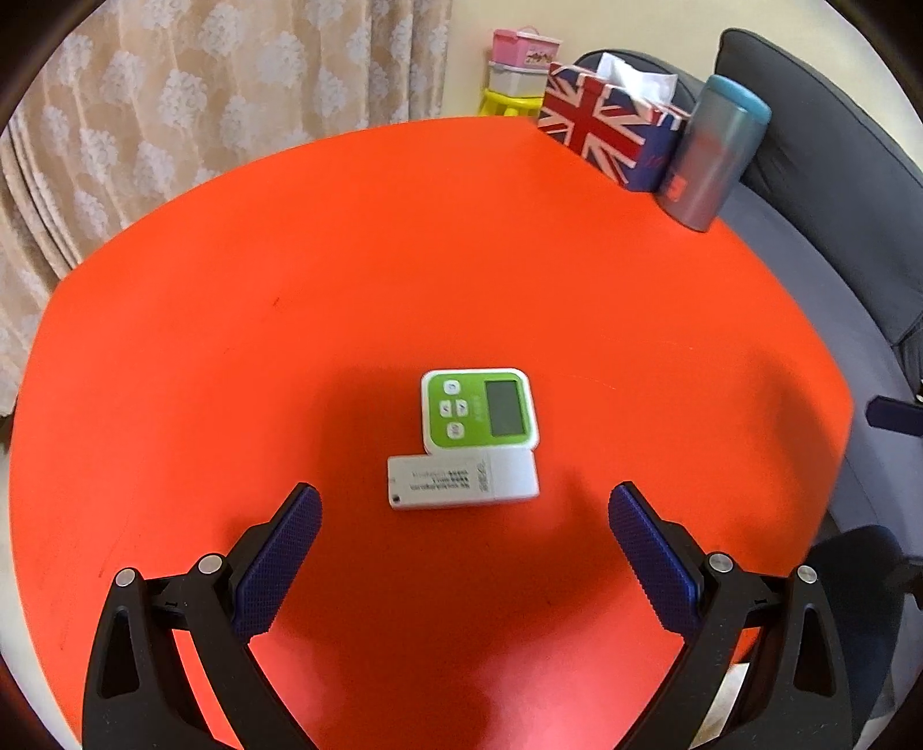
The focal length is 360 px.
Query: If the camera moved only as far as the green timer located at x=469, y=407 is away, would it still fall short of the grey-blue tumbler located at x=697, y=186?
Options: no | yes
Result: yes
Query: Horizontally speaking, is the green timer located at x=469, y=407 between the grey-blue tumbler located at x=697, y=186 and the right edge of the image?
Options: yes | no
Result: no
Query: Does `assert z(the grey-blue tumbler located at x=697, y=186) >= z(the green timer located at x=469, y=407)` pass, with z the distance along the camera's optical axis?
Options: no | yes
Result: yes
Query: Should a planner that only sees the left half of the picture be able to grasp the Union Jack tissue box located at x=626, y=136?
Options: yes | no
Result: no
